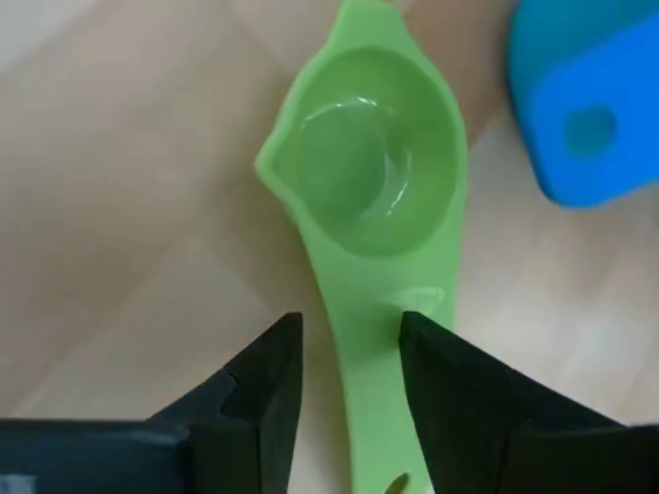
Operator: Quick one: fingertip distance to the green measuring cup? Answer in millimetres. Answer in JSON.
Robot: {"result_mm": 47}
